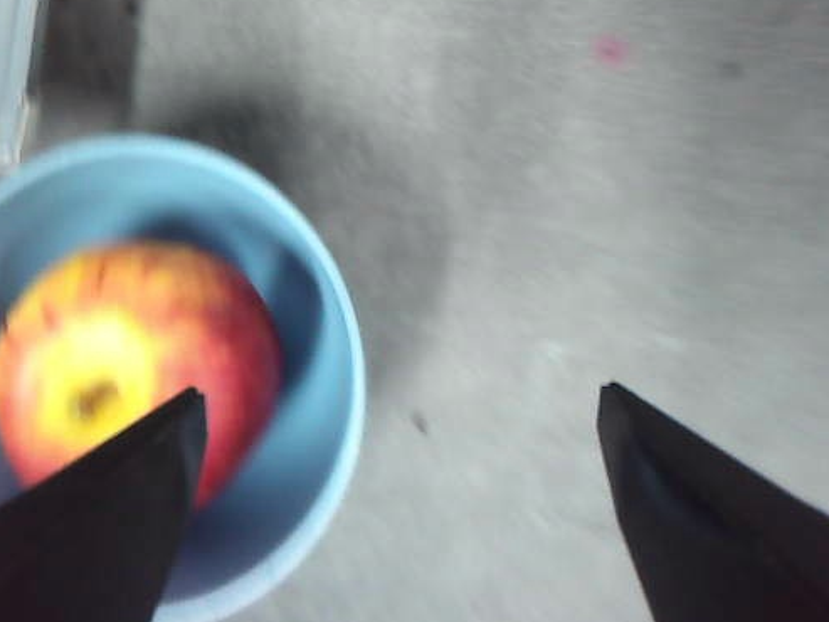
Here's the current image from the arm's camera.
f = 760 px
Input: What's the approach distance from the fingertips to the bowl at 322,315?
Output: around 3.9 inches
Input: Determine whether the apple at 126,340 is within 2 inches of the end-effector fingertips. Yes or no?
Output: no
Input: State whether the bowl at 322,315 appears left or right of the gripper.
Output: left
